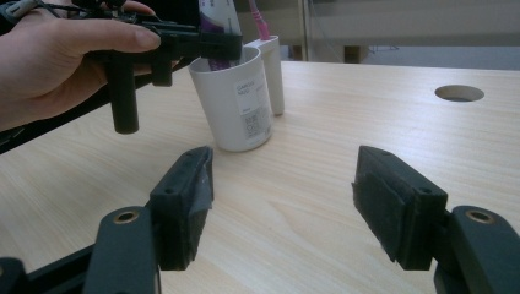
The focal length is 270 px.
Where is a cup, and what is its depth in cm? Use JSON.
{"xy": [232, 88], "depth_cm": 25.1}
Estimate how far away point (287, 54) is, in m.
2.39
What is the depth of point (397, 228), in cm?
7.4
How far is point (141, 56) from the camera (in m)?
0.22
